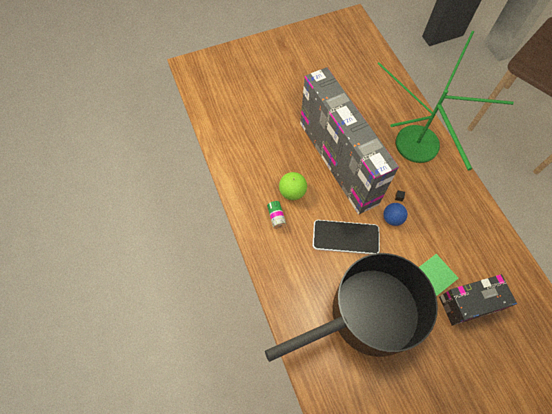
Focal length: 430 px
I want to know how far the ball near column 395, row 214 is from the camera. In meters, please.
1.012 m
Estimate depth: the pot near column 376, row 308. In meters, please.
0.967 m
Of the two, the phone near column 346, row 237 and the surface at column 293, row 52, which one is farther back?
The surface at column 293, row 52
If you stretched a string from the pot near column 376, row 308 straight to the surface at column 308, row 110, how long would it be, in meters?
0.509 m
